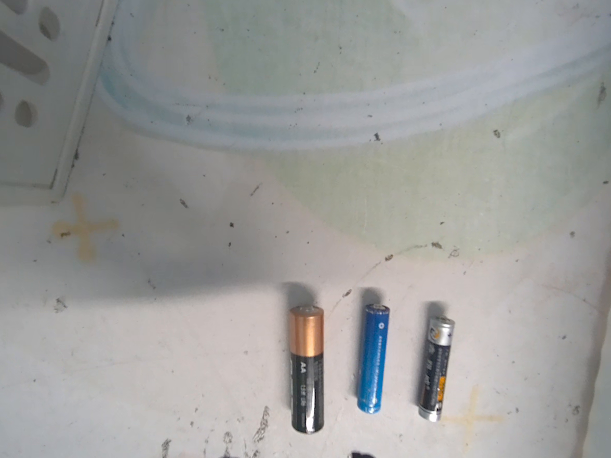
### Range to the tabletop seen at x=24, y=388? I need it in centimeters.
That's 13.5 centimeters.

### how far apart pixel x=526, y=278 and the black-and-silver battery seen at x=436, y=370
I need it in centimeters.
Approximately 5.6 centimeters.

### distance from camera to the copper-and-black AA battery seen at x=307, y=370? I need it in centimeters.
About 13.6 centimeters from the camera.

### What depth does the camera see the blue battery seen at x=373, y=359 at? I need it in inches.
5.6 inches from the camera.

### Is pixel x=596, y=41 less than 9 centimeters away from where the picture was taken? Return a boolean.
false

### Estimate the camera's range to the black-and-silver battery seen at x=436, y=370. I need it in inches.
It's 5.8 inches away.

